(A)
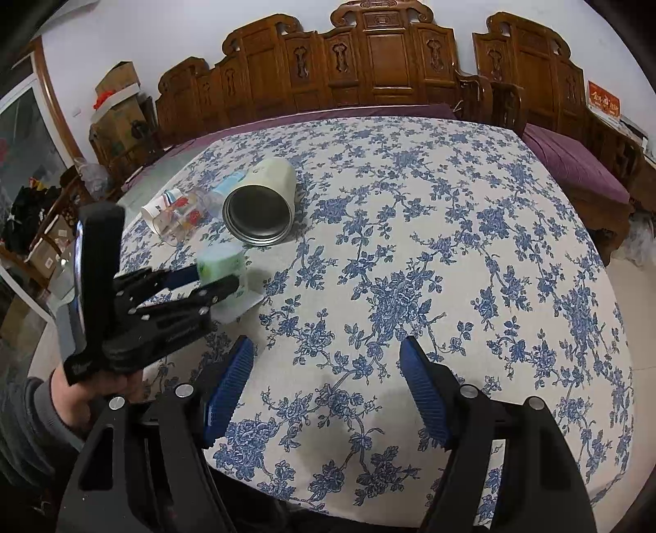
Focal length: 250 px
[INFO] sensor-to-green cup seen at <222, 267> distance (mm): 226
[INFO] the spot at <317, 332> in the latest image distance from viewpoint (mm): 237
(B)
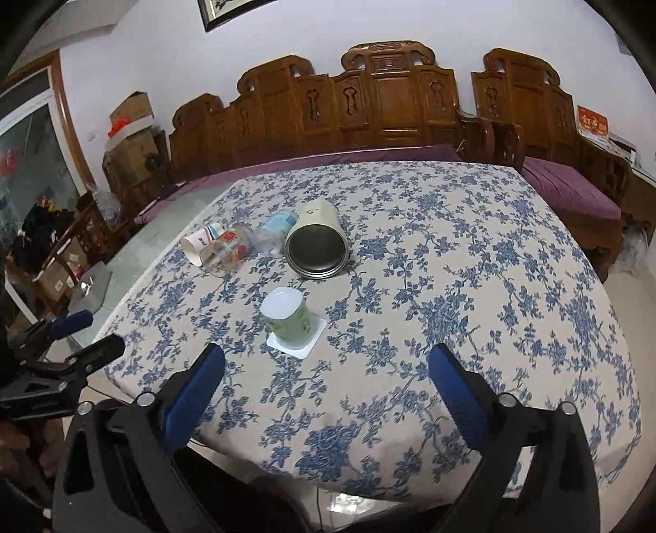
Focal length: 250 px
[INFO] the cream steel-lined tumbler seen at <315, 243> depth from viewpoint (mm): 386
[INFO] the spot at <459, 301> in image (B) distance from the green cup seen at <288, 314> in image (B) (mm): 217
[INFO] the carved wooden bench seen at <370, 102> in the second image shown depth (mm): 1140
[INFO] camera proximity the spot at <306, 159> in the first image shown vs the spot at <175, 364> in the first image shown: spot at <175, 364> in the first image shown
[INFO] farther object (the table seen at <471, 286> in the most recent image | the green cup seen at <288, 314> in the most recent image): table
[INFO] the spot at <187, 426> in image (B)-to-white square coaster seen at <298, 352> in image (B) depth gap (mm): 223
